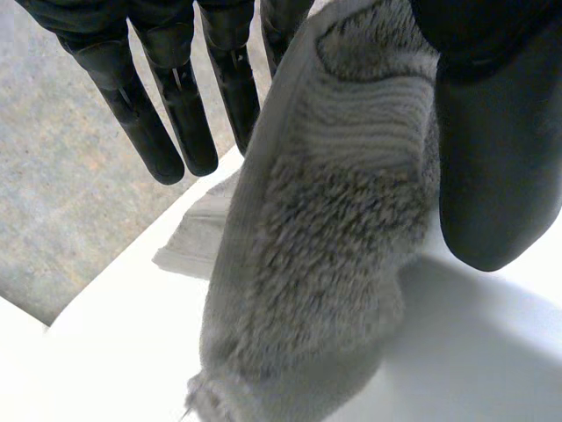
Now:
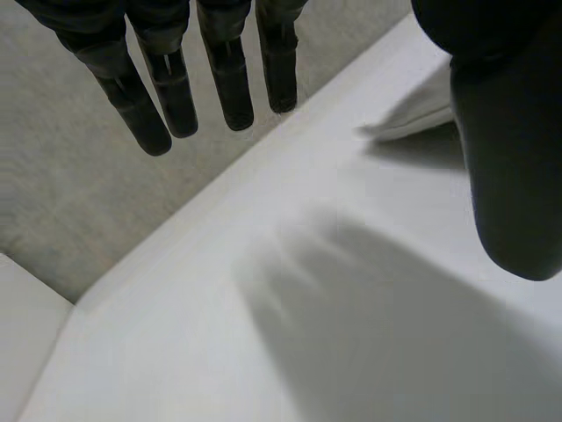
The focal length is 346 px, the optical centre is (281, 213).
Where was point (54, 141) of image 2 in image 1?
[23, 163]
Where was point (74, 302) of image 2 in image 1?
[49, 324]
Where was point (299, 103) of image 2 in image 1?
[261, 117]
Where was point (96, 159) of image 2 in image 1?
[66, 179]
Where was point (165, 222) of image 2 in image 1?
[139, 237]
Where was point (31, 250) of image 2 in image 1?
[1, 273]
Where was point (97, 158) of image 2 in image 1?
[67, 178]
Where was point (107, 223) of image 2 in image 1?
[80, 242]
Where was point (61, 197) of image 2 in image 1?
[32, 218]
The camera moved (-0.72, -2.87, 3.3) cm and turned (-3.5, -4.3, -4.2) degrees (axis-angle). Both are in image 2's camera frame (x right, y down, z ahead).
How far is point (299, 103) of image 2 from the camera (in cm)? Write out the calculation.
Match in image 1: (261, 117)
Lens distortion: small
With the camera's turn undone = (261, 117) rotated by (3.5, 4.3, 4.2) degrees = (295, 94)
Shift in y = 94 − 103 = -9 px, too small to triangulate
Estimated depth ≈ 63.1 cm
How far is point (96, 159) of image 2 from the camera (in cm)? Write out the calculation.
Match in image 1: (66, 179)
Lens distortion: small
With the camera's turn undone = (66, 179) rotated by (3.5, 4.3, 4.2) degrees = (102, 145)
Shift in y = 145 − 159 = -14 px
Pixels from centre = 145 − 213 = -68 px
Depth = (focal length × move down − pixels from centre × move ahead) / shift = (346 × (-2.87) − (-68) × 3.3) / (-14) = (-993.02 − (-224.4)) / (-14) = -768.62 / (-14) = 54.9 cm
